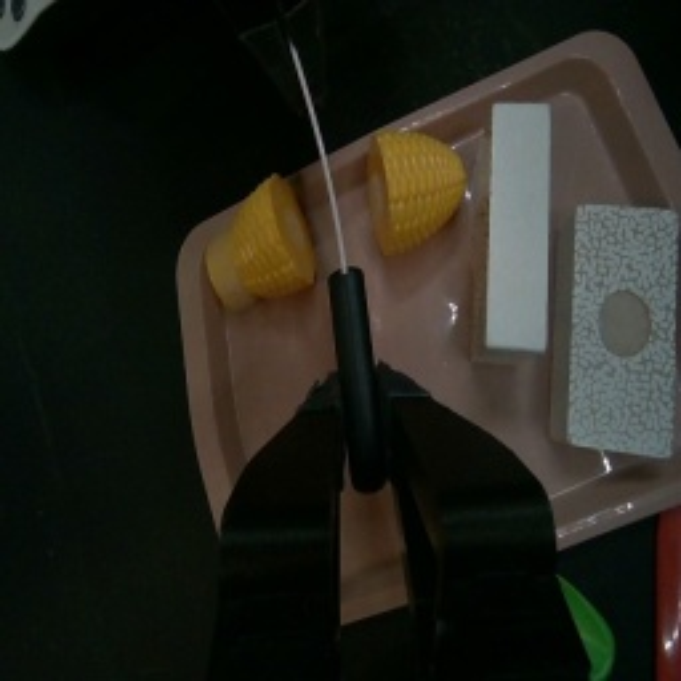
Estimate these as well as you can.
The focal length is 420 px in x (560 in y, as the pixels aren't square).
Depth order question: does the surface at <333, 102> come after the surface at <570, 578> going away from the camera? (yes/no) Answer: yes
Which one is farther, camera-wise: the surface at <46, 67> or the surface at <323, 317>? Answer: surface at <46, 67>
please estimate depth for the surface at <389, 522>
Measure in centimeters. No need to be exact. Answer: 18
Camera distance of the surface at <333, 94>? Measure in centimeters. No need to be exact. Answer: 21
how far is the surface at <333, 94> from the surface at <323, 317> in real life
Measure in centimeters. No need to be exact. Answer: 8
